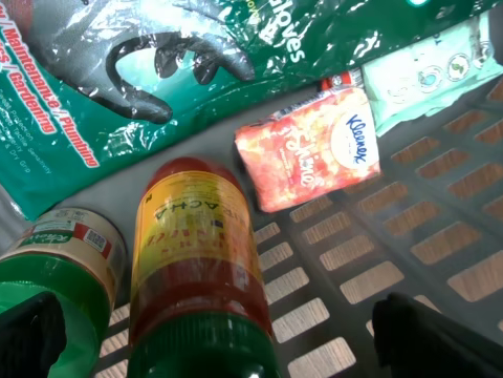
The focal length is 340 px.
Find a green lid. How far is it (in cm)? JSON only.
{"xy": [177, 352], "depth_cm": 9.0}
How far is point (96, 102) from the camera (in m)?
0.193
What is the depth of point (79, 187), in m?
0.213
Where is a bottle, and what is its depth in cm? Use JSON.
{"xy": [200, 324], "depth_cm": 9.4}
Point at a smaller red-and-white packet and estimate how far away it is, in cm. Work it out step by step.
Pixel: (310, 153)
Opposite edges: (249, 172), (373, 124)
Apparent size = √((373 - 249)² + (172 - 124)²) = 133 px
Actual size ≈ 7.5 cm
Distance from the camera = focal length × actual size / apparent size = 340 × 7.5 / 133 = 19.2 cm
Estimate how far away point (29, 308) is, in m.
0.081
